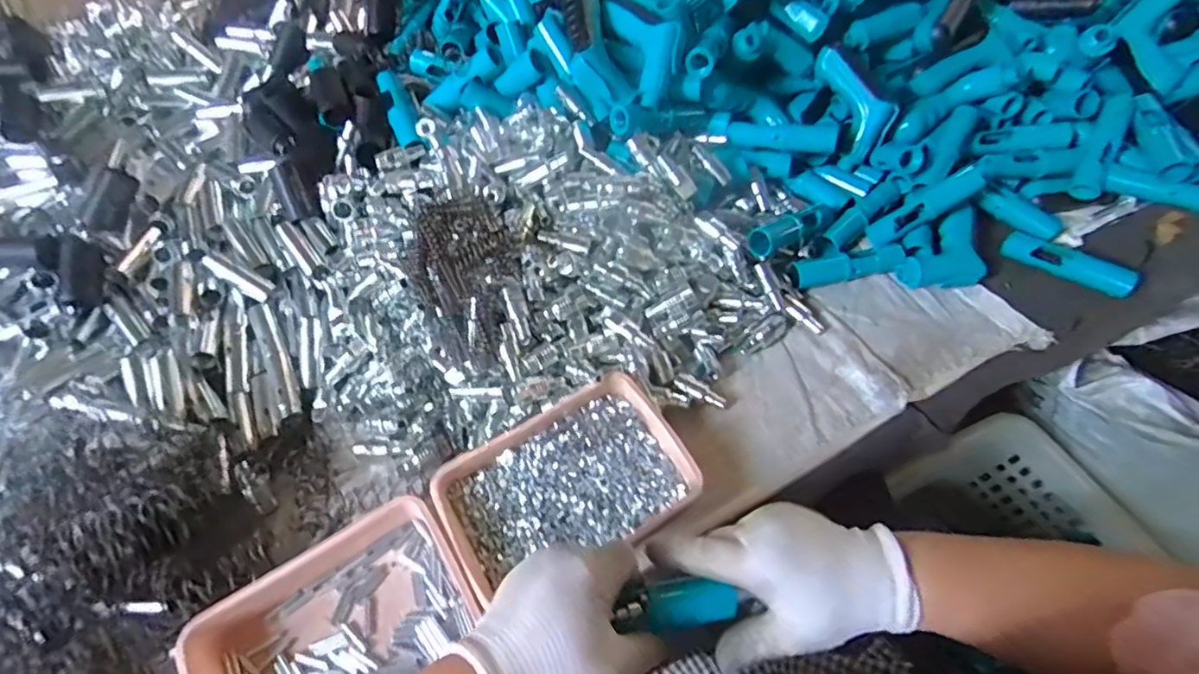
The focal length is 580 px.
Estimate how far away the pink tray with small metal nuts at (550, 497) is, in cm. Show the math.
Edges: (455, 554), (678, 437)
Real size ≈ 21.8 cm
Apparent size = √((678 - 455)² + (554 - 437)²) = 252 px
Distance from the camera = focal length × real size / apparent size = 580 × 21.8 / 252 = 50.2 cm
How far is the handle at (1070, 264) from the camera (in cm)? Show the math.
Edges: (1004, 240), (1136, 288)
Real size ≈ 15.1 cm
Apparent size = √((1136 - 1004)² + (288 - 240)²) = 140 px
Distance from the camera = focal length × real size / apparent size = 580 × 15.1 / 140 = 62.6 cm
